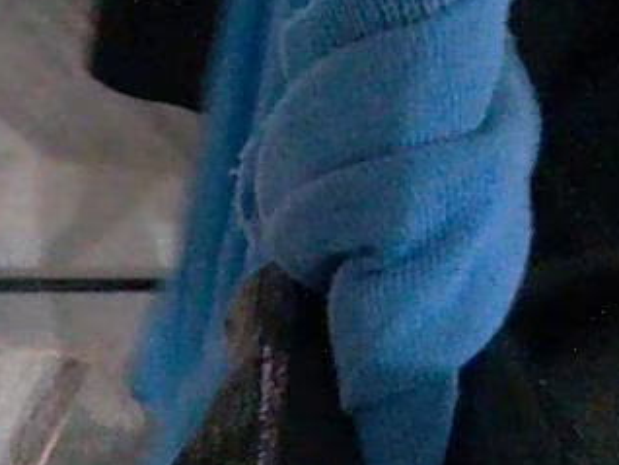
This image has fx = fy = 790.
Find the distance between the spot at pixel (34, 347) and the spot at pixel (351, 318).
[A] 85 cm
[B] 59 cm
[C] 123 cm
A
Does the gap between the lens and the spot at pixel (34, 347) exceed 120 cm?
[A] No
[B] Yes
A
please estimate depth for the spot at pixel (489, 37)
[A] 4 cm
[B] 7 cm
B
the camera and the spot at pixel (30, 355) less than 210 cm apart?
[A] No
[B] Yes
B
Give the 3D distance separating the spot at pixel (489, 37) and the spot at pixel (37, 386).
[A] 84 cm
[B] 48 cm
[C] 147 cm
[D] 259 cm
A
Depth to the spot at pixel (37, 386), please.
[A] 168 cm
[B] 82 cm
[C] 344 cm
B
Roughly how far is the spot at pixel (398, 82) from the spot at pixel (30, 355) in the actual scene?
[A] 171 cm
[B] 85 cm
B
